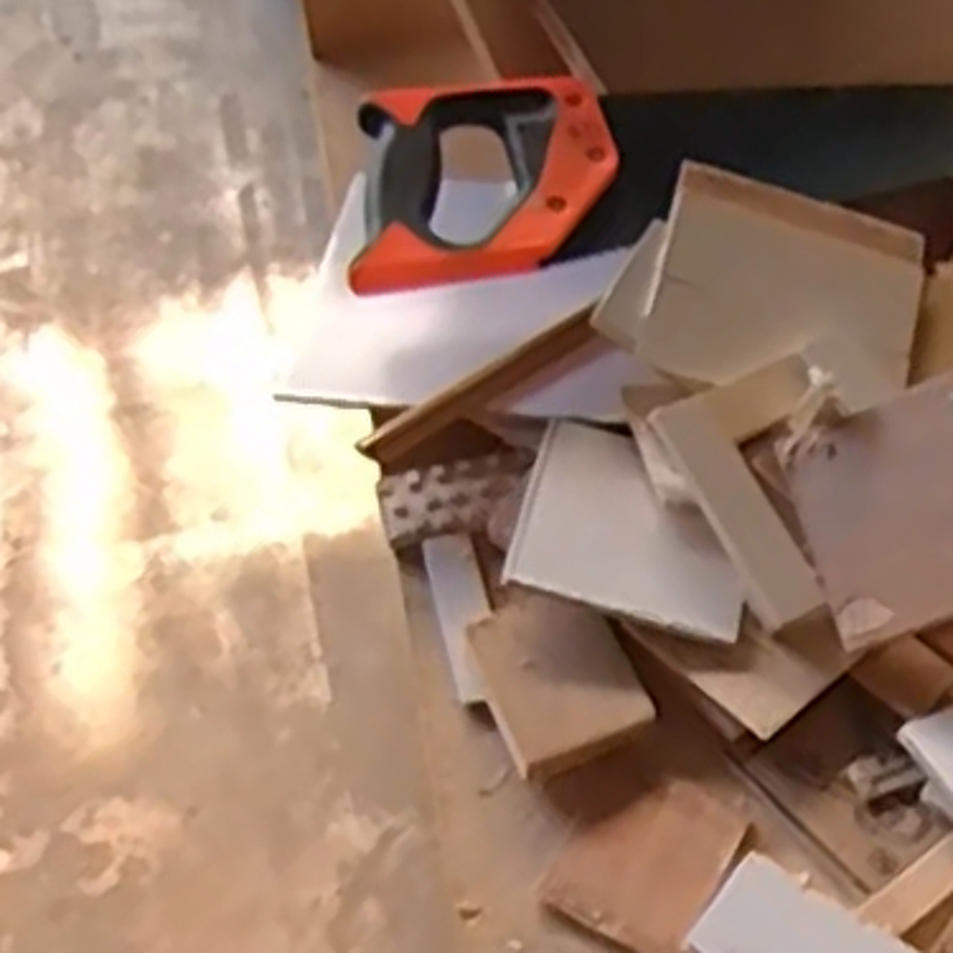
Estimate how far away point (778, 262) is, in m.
0.691
